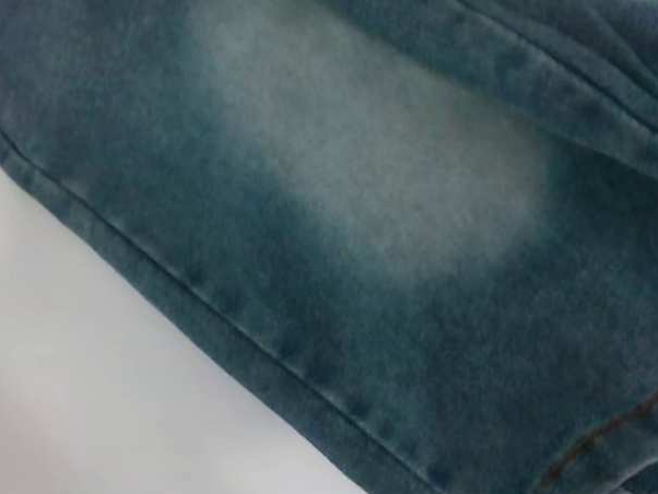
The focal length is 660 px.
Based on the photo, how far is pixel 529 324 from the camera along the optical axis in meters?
0.222

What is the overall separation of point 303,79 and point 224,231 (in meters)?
0.069

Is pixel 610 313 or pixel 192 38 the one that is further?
pixel 192 38

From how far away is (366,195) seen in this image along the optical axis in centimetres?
25.1

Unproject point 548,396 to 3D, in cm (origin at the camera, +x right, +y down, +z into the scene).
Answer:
(7.1, 4.8, 21.4)

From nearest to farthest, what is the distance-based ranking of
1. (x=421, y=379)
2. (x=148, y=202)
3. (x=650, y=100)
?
(x=650, y=100), (x=421, y=379), (x=148, y=202)

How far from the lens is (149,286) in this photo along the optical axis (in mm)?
272

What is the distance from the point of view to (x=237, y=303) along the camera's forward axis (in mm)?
258

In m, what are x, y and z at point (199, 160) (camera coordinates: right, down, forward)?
(-0.054, -0.036, 0.278)

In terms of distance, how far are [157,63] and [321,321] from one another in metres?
0.139

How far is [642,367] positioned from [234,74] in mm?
191

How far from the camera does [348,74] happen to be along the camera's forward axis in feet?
0.864

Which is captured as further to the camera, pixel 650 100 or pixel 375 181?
pixel 375 181

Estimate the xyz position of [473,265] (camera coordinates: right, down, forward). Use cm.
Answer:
(5.1, 0.6, 23.3)

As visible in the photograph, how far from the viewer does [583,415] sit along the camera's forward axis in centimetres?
20.9

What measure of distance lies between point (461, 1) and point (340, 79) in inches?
2.41

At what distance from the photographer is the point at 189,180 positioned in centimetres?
27.7

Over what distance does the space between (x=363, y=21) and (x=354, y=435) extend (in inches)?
5.83

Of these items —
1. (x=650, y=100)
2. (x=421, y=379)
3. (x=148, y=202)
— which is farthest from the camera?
(x=148, y=202)

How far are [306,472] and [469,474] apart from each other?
2.28 inches

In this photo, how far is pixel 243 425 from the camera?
0.249 m

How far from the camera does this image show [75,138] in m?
0.301

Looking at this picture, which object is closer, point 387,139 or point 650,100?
point 650,100
